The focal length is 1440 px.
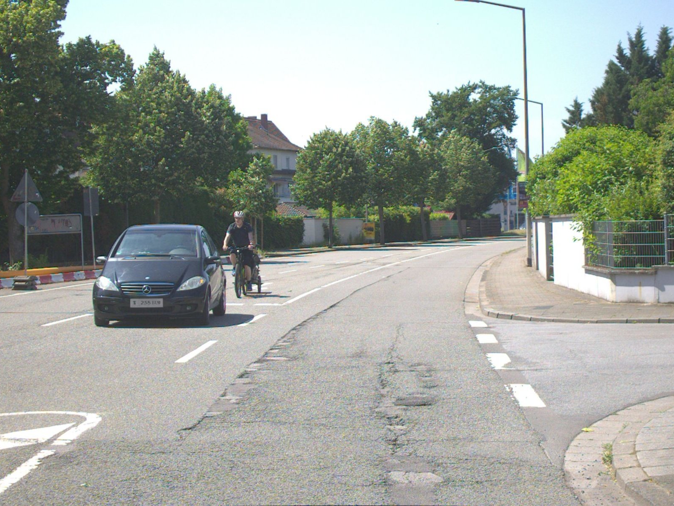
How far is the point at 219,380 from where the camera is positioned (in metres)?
14.3

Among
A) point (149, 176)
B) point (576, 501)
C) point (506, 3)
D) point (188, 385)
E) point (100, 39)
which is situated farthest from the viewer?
point (149, 176)

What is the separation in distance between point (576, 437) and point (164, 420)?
3256mm

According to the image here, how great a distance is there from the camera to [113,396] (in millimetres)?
13129

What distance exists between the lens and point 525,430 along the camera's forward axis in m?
11.1

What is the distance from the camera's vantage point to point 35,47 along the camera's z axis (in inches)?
1947

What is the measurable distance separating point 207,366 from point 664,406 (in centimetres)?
552

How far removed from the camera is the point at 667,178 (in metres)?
27.8

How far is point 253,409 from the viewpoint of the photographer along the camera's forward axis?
39.9 feet

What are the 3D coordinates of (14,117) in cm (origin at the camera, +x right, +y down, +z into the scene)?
(-1116, -466, 4988)

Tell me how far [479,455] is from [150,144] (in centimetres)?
5404

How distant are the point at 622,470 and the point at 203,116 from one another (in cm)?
5405

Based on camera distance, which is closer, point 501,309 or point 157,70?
point 501,309

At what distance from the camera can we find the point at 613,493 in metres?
8.69

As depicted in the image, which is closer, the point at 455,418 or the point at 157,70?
the point at 455,418

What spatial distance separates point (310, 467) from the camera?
9346 millimetres

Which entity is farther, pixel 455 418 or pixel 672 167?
pixel 672 167

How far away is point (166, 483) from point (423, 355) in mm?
8159

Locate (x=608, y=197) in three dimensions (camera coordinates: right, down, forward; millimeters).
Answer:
(5175, -1048, 27443)

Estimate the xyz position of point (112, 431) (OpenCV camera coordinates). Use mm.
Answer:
(-1696, 1339, 10921)

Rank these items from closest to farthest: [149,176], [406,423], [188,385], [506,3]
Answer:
[406,423] → [188,385] → [506,3] → [149,176]

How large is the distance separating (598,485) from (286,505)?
2.09 m

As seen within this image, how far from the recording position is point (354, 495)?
837 cm
